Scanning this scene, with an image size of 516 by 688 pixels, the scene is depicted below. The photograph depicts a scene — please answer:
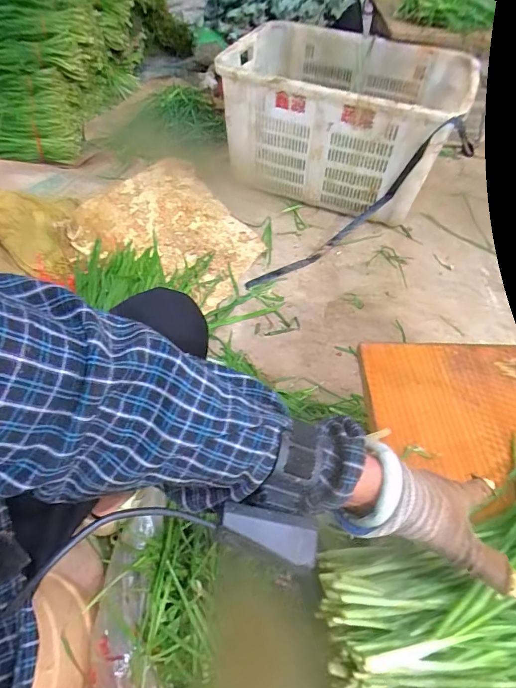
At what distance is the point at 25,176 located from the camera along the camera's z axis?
3.511 feet

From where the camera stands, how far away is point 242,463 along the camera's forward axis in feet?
0.856

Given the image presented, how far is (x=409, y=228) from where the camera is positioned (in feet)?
3.877

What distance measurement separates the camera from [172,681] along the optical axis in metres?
0.510

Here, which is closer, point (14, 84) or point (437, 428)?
point (437, 428)

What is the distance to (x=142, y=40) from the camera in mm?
1375

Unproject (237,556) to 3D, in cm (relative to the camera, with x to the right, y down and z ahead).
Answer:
(-3.1, 31.7, 58.3)

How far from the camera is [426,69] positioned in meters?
1.122

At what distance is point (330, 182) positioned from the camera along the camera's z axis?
110.6cm

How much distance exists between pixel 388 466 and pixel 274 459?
9.6 cm

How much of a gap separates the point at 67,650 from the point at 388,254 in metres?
1.078

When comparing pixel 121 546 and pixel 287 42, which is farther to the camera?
pixel 287 42

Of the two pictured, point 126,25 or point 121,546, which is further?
point 126,25

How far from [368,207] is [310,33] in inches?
21.92

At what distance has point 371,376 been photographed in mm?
533

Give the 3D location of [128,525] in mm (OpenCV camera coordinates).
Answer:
(-205, 289, 620)

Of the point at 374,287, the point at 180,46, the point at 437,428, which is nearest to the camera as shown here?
the point at 437,428

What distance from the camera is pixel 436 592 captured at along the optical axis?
32.2cm

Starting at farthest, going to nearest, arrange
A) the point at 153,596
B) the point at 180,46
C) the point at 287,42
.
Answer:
the point at 180,46 → the point at 287,42 → the point at 153,596

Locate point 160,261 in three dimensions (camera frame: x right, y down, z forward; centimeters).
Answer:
(-25.9, -21.9, 104.0)

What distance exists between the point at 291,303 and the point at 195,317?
570 millimetres

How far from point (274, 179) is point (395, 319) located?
55.0 cm

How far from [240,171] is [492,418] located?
38.75 inches
